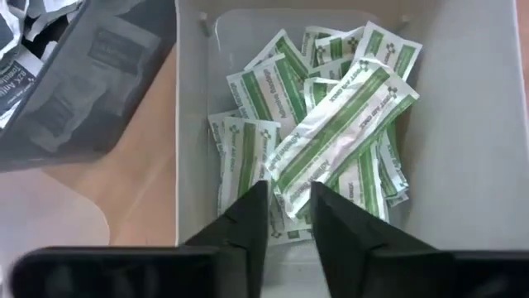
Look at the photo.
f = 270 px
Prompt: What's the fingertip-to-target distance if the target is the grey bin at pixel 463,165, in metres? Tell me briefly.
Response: About 0.082 m from the grey bin at pixel 463,165.

